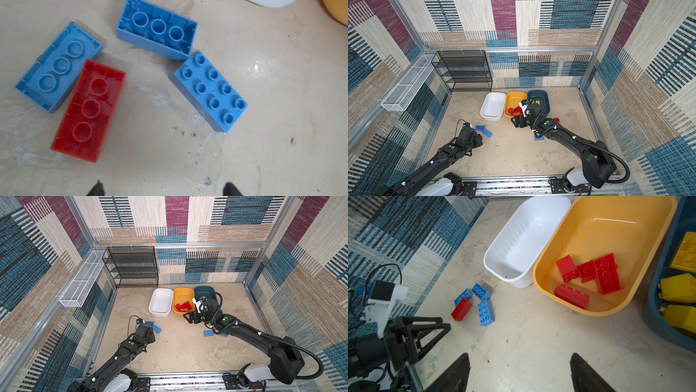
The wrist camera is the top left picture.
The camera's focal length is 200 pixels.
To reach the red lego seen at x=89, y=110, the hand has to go left.
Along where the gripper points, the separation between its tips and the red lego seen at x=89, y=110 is 6.1 centimetres.
